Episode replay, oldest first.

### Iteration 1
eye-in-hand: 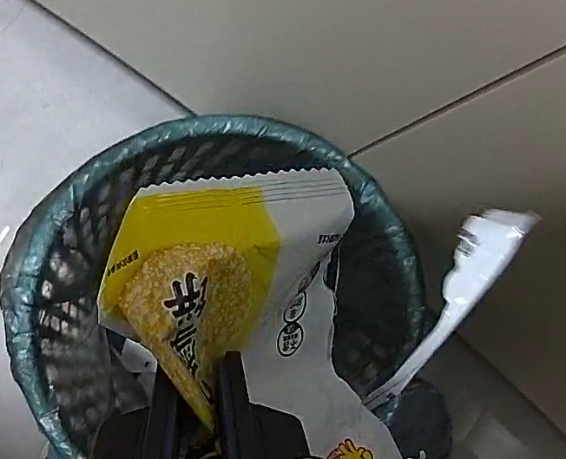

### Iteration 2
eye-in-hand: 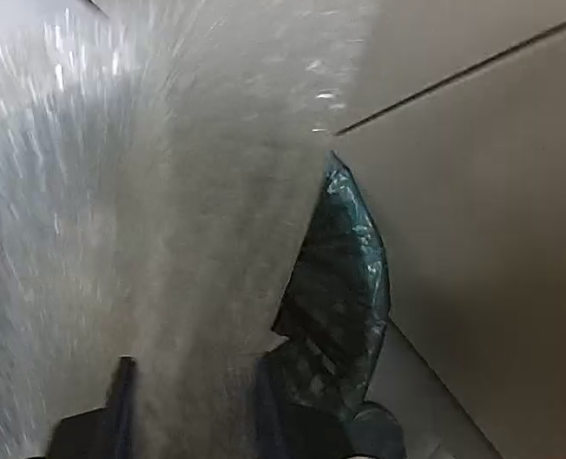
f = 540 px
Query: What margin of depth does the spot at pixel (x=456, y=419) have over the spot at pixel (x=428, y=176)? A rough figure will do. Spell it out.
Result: three hundred eighty-five millimetres
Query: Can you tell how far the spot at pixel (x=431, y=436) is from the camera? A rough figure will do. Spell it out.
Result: six hundred forty-three millimetres
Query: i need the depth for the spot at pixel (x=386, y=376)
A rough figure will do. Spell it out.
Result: six hundred twenty-one millimetres
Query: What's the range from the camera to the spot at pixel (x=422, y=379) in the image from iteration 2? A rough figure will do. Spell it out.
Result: six hundred thirty-two millimetres
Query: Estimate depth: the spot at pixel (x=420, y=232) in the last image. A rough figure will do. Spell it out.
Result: three hundred nine millimetres
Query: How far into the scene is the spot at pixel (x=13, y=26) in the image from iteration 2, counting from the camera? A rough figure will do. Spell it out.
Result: five hundred nine millimetres
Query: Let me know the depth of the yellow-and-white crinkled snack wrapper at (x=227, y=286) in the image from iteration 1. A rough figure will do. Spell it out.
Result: one hundred nineteen millimetres
